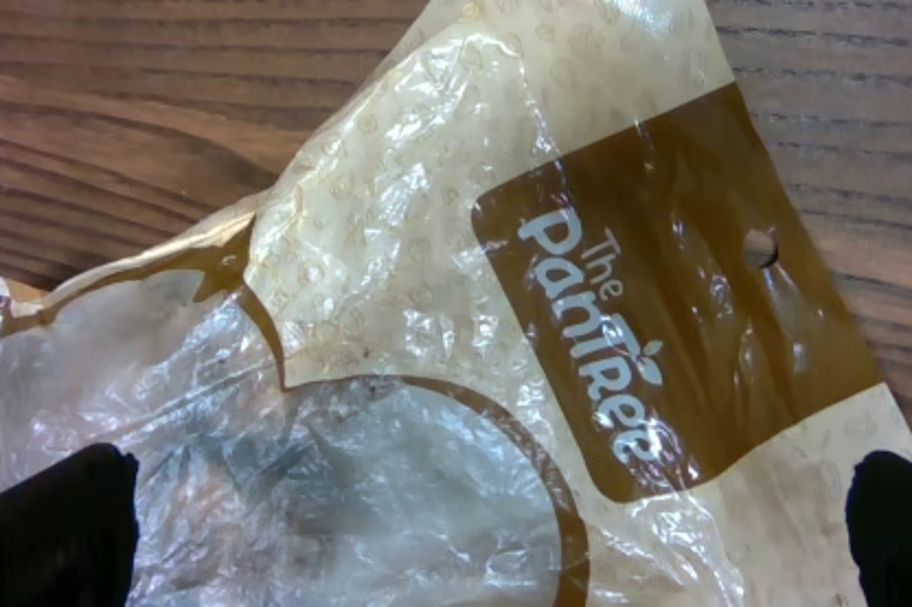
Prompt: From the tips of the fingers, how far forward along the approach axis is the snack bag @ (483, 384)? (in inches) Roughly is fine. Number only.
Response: 2

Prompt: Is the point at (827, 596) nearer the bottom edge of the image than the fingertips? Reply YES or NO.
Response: YES.

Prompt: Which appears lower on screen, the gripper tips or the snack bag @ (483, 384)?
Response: The gripper tips.

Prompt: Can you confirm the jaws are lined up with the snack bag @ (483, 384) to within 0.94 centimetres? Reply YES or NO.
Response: NO.

